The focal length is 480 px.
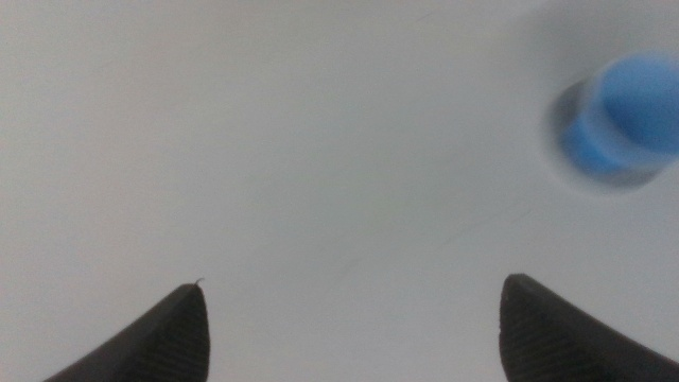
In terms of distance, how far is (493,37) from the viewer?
14.63 inches

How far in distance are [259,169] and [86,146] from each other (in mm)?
153

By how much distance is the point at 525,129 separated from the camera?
35.4cm

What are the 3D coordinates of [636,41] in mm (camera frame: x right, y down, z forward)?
(216, -113, 357)

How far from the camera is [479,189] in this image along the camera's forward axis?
0.349m

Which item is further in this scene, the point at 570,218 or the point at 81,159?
the point at 81,159

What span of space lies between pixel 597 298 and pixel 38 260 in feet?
1.389

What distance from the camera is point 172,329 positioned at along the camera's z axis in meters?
0.096

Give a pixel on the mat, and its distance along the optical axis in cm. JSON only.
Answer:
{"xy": [559, 160], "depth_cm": 34.7}

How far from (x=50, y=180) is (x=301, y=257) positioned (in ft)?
0.749

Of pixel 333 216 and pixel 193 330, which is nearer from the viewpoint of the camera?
pixel 193 330

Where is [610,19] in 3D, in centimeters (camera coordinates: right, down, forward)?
(20.0, -13.1, 36.3)

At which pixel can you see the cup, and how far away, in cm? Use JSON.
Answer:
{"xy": [620, 125], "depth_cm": 33.7}

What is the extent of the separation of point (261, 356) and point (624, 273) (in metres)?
0.257

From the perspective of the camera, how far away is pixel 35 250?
1.285 feet

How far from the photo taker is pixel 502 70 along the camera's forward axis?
0.365 metres

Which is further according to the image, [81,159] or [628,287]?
[81,159]

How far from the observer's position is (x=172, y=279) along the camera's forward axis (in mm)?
372

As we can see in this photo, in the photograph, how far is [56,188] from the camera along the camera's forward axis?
0.401 m
